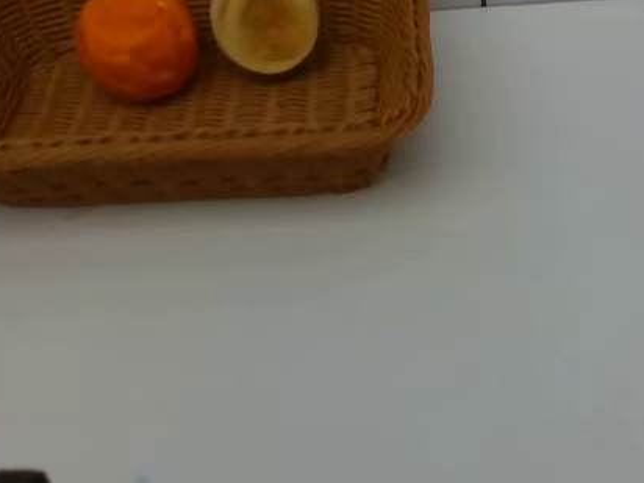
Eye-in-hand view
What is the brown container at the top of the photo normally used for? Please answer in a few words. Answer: Holding or carrying items
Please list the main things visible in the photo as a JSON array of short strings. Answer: ["brown basket", "orange round object", "pale yellow round object", "white surface"]
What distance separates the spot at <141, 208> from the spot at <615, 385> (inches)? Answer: ~11.1 inches
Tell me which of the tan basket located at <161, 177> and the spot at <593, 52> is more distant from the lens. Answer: the spot at <593, 52>
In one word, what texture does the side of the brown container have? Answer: Woven
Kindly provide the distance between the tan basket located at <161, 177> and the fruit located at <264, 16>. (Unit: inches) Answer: ~4.9 inches
